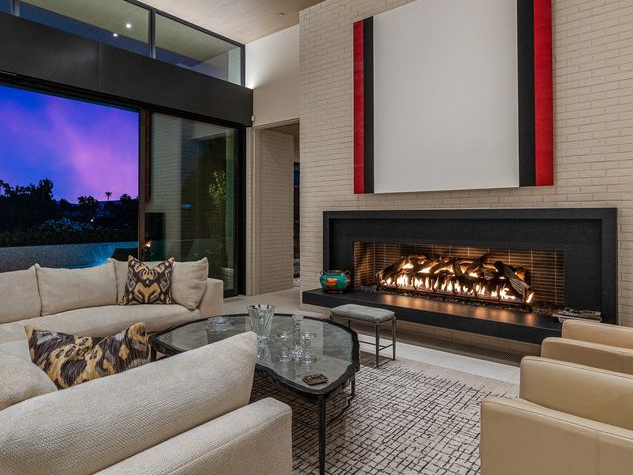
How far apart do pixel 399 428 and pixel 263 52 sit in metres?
5.34

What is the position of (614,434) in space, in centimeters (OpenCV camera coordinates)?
(83, 55, 127)

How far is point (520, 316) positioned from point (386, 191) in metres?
1.68

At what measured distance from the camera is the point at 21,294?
3.09m

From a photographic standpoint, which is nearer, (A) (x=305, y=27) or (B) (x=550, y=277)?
(B) (x=550, y=277)

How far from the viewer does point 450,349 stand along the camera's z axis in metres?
3.84

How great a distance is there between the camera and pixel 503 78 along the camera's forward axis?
3.69 m

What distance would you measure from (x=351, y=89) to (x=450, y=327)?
107 inches

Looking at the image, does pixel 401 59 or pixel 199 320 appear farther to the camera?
pixel 401 59

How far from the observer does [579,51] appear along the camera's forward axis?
344cm

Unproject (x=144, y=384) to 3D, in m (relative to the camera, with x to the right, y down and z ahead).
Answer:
(-0.43, 0.37, 1.04)

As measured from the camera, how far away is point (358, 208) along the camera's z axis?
4694mm

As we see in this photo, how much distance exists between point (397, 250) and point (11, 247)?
14.7 feet

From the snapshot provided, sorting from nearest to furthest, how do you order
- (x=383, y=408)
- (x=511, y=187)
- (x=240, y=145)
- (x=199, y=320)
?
(x=383, y=408) → (x=199, y=320) → (x=511, y=187) → (x=240, y=145)

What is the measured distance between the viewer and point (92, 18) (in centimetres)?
437

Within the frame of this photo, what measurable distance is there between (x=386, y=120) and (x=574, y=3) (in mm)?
1774

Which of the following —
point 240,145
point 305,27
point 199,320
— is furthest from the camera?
point 240,145

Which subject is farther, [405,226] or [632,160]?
[405,226]

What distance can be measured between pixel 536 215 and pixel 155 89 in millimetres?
4247

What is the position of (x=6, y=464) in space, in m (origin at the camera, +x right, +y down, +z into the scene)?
(-0.59, 0.43, 0.78)

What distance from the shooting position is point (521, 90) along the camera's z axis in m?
3.62

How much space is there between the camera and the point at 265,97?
234 inches

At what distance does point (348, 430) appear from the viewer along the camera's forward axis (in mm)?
2344
